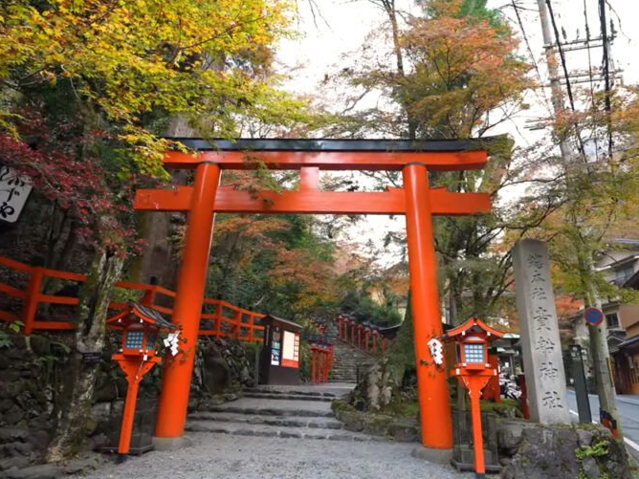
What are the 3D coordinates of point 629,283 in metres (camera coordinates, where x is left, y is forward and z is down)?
(-15.53, 21.22, 2.20)

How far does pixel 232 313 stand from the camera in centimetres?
1433

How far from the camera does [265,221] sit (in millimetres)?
12616

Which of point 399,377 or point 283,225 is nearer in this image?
point 399,377

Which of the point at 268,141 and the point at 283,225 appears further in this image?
the point at 283,225

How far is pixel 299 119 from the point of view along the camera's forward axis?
7.11 metres

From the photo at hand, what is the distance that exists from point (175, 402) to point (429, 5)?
11.0 metres

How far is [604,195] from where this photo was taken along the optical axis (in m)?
7.41

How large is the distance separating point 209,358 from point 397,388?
16.3 ft

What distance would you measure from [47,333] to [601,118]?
1044 centimetres

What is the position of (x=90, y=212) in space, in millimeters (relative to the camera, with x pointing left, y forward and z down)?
(3669, 6546, -430)

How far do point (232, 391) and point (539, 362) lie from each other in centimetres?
749

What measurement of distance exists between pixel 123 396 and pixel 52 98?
5.64 m

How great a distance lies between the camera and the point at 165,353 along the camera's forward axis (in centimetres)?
685

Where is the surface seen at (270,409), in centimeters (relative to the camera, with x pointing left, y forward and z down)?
(112, 935, 384)

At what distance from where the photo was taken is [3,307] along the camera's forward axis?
25.6ft

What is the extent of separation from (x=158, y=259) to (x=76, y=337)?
541 cm

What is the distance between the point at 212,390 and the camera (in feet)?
34.2

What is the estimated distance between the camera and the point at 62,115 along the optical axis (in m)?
7.68

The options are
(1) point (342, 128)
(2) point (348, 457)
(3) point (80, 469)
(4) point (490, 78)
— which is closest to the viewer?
(3) point (80, 469)

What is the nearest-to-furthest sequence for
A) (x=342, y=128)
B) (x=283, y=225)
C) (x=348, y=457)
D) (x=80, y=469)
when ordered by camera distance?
1. (x=80, y=469)
2. (x=348, y=457)
3. (x=342, y=128)
4. (x=283, y=225)

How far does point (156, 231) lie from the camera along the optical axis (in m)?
10.8
